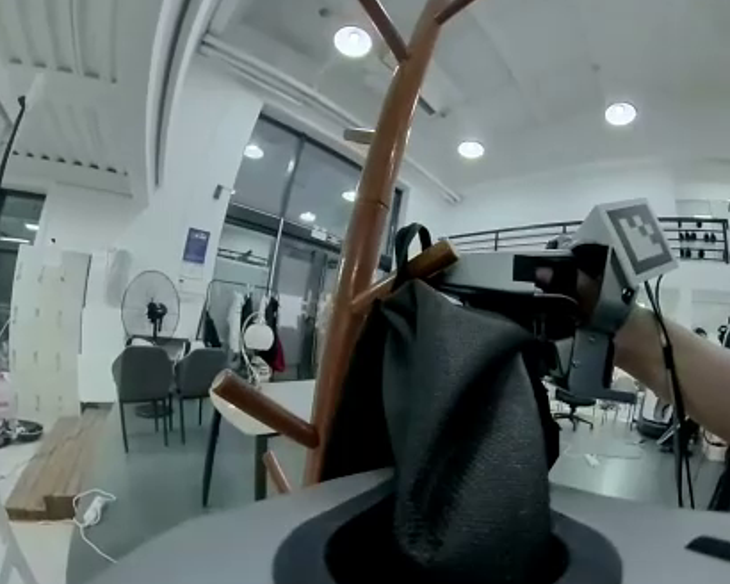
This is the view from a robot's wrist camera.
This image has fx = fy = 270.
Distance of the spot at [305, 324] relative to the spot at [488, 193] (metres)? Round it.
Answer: 5.26 m
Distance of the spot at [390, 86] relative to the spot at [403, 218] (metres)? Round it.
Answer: 6.23 m
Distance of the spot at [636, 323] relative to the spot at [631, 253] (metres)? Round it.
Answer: 0.07 m
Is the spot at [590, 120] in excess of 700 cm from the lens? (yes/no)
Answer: No
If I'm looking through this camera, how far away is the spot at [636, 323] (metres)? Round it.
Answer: 0.15 m
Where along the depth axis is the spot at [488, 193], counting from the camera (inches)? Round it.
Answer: 240 in
